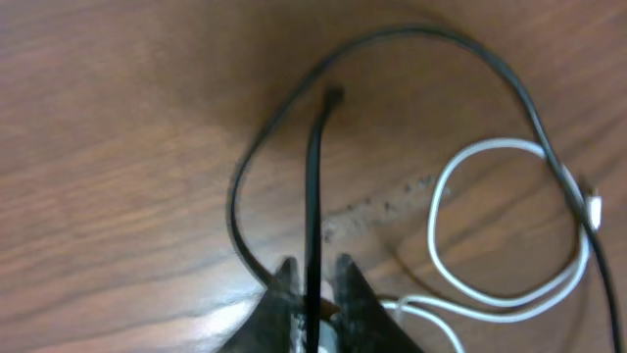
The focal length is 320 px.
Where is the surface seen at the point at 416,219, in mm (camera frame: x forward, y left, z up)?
(190, -63, -26)

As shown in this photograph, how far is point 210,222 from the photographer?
18.1 centimetres

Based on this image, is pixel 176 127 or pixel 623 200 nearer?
pixel 176 127

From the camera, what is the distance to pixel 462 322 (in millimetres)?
194

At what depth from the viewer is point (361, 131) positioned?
0.185 metres

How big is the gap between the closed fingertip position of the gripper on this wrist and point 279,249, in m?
0.092

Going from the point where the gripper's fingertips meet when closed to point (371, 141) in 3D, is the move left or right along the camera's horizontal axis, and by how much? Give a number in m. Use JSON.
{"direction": "right", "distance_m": 0.036}

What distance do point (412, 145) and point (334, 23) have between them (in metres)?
0.084

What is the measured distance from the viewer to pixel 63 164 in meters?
0.174

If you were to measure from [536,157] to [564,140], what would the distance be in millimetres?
21

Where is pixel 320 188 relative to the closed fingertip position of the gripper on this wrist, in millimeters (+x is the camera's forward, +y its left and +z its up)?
(90, -6, 27)

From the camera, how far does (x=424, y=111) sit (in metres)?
0.187

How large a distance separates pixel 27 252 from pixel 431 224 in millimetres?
230

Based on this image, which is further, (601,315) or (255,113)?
(601,315)

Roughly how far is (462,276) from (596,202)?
0.096 meters

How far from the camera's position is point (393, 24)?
0.184 m

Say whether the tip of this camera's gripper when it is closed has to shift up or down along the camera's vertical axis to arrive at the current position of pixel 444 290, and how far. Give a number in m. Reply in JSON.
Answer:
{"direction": "down", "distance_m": 0.035}

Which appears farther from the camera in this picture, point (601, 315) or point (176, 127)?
point (601, 315)

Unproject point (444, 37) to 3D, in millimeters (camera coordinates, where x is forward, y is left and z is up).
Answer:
(186, -79, 81)

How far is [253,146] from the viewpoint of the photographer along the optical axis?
0.181 meters

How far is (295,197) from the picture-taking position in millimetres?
184

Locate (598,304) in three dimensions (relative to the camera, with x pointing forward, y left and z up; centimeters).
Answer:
(20.1, -18.3, -8.2)

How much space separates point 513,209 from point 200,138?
192mm

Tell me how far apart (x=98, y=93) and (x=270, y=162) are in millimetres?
102

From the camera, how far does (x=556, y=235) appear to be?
0.197 metres
